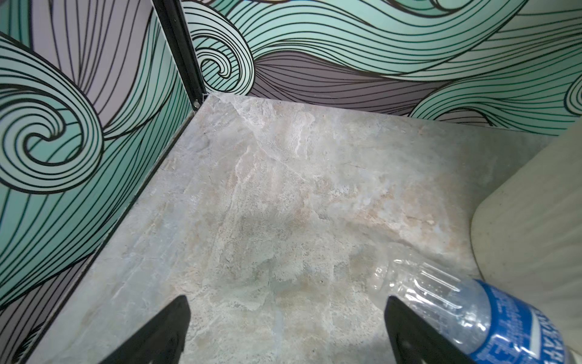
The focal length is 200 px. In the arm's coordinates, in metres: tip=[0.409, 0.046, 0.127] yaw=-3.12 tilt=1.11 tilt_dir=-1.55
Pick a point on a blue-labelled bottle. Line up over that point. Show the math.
Blue-labelled bottle: pixel (504, 324)
Spot straight below the gripper: (285, 330)
Error right in the picture ≈ 0.160 m
Error up in the picture ≈ -0.004 m
Picture right, in the arm's axes = (cos(yaw), sin(yaw)) = (cos(-3.12), sin(-3.12)) = (-1.000, -0.022)
Picture up, in the arm's axes = (-sin(yaw), cos(yaw)) = (0.022, -1.000)
Move = error right × picture right + error up × picture up = 0.160 × (-1.000, -0.022) + (-0.004) × (0.022, -1.000) = (-0.160, 0.000) m
New position = tip + move = (0.409, 0.046) + (-0.160, 0.000) = (0.249, 0.046) m
Distance to move = √((-0.160)² + 0.000²) = 0.160 m
Already lined up (within 0.02 m)? 0.160 ≥ 0.02, so no
